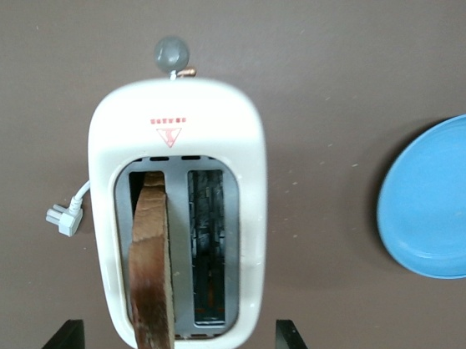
Horizontal move in the image needed to bring the toast @ (152, 267) to the blue plate @ (426, 200): right.
Horizontal move in the image needed to bring the white plug @ (63, 220) to the toast @ (152, 267): right.
camera-frame move from the blue plate @ (426, 200) to the toaster @ (179, 109): 28.5 centimeters to the left, 5.8 centimeters up and 17.5 centimeters back
The toaster @ (179, 109) is the target; the vertical direction the toast @ (152, 267) needs to travel in the image is up.
Pushing the blue plate @ (426, 200) to the toast @ (152, 267) moves it, in depth from the camera, closer
the depth move for the white plug @ (63, 220) to reach the toast @ (152, 267), relative to the camera, is closer
